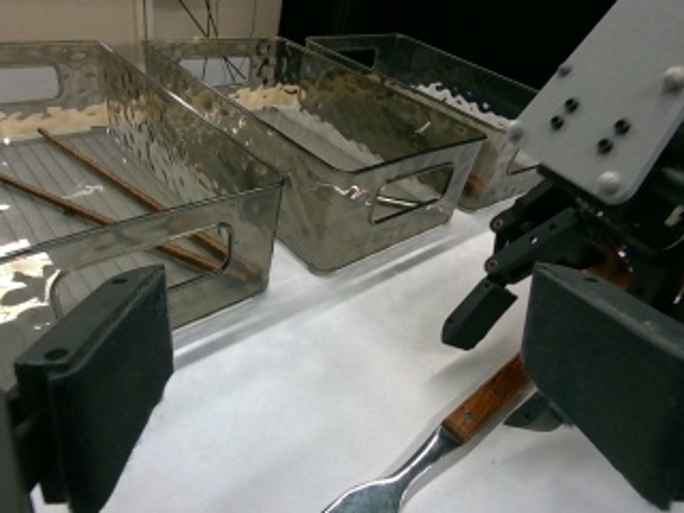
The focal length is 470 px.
- How far away does the fork at pixel 469,411 sit from the point where this was shot?
- About 223 mm.
- In the actual world, the fork at pixel 469,411 is how far from the surface at 526,411?
- Looks like 28 mm.
- Is the surface at 338,69 more than 300 mm from where the picture was taken?
- yes
- How far does the surface at 526,411 lie from the point of view of this shot?
- I'd estimate 204 mm.
- Say how far the surface at 69,52 is from the surface at 278,178.
- Somewhere around 252 mm.
- what is distance of the surface at 84,195 to the camera
- It's 316 mm away.
- the depth at the surface at 278,178?
- 239 mm from the camera.
- What's nearer the camera in this picture, the surface at 69,52 or the surface at 633,45?
- Looks like the surface at 633,45.
